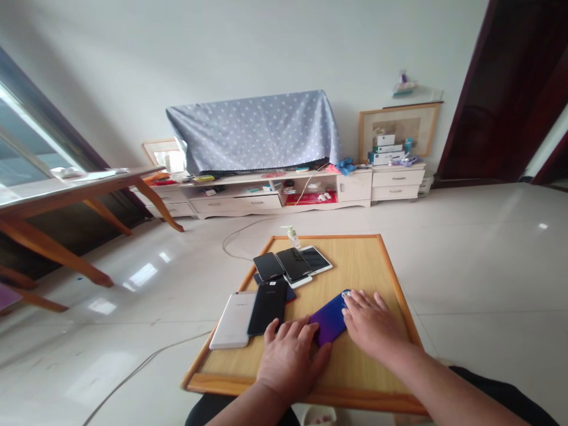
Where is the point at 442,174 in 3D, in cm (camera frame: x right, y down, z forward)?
(183.1, -60.2, 192.5)

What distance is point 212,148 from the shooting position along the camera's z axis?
196.1cm

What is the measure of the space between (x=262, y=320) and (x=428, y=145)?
2.351 meters

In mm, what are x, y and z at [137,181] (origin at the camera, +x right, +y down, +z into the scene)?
(-1100, -312, 1706)

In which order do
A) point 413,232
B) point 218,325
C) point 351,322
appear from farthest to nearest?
1. point 413,232
2. point 218,325
3. point 351,322

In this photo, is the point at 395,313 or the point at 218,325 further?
the point at 218,325

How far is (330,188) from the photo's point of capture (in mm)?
2134

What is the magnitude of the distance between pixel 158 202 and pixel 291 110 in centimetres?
152.9

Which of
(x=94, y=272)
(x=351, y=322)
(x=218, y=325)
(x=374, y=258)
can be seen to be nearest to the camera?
(x=351, y=322)

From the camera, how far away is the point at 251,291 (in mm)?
527

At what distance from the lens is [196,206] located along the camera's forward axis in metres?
2.317

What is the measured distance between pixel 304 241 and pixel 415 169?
1507 mm

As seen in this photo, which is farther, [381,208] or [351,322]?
[381,208]

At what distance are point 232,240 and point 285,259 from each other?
1.171 meters

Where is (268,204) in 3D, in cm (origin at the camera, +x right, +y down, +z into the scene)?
(-13.8, -10.4, 199.1)

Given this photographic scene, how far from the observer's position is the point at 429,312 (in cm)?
73.0

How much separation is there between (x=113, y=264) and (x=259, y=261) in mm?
1699

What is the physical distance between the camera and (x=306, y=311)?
1.427 ft

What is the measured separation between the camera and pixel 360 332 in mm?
306

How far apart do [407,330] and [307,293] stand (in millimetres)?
242

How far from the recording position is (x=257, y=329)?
16.45 inches

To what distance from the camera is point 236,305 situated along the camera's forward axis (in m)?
0.492

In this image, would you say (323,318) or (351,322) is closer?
(351,322)
